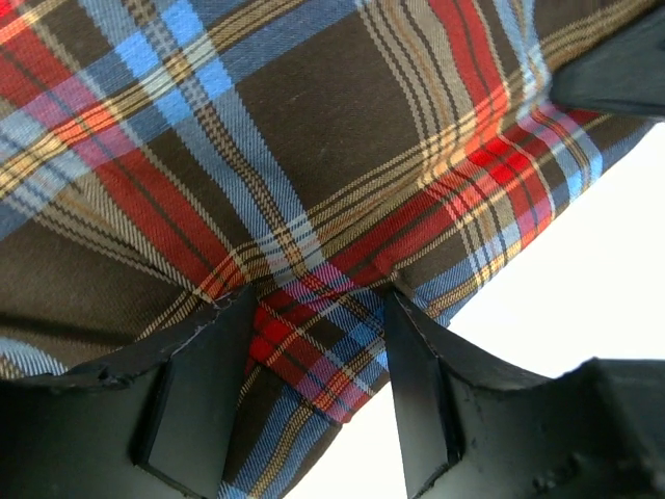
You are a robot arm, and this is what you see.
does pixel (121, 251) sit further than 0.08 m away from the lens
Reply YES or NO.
YES
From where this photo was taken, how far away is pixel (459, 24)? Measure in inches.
about 5.4 in
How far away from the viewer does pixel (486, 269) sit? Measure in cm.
about 15.6 cm
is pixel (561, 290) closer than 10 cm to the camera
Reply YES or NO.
NO
